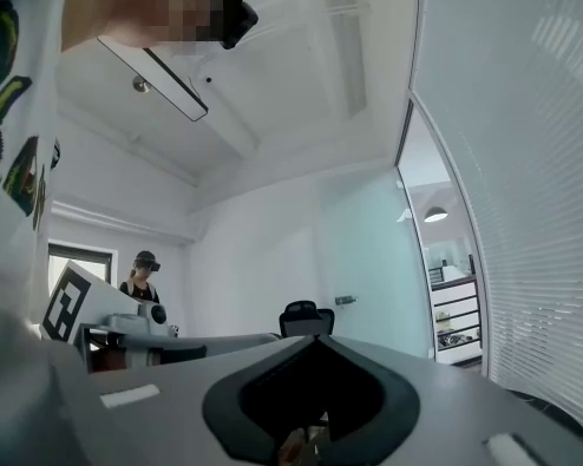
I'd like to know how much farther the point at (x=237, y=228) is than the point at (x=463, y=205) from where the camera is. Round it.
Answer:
Depth difference is 1.7 metres.
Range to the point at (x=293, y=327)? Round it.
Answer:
Somewhere near 1.5 metres.
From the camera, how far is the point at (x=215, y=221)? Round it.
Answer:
Its depth is about 2.6 metres.
